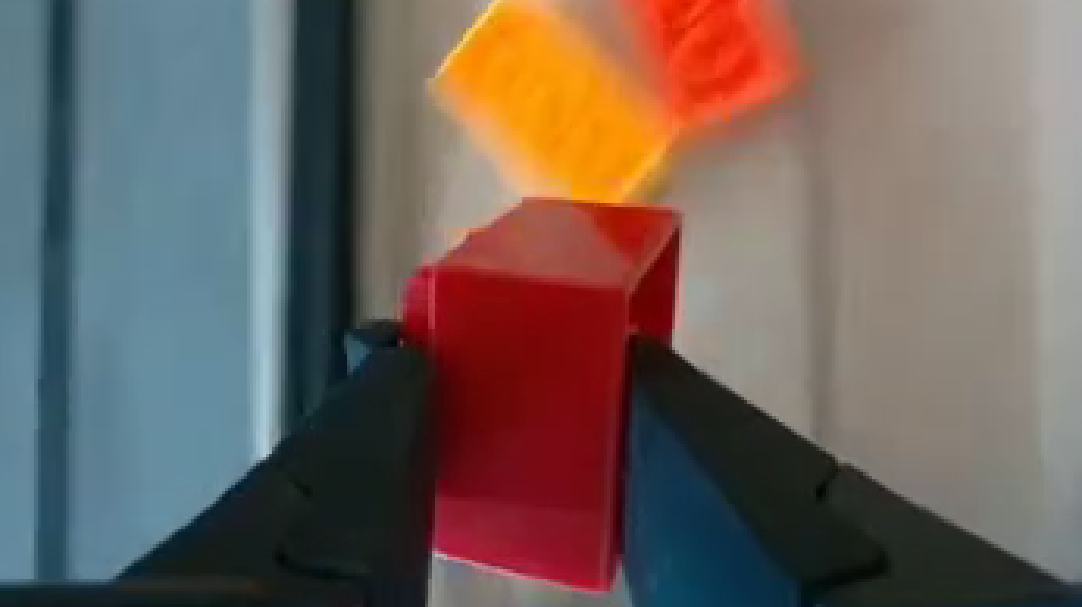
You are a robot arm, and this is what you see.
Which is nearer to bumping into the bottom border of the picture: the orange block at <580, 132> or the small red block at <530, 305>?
The small red block

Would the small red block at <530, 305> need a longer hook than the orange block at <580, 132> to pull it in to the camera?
No

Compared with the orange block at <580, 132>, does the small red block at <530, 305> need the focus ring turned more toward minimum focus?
Yes

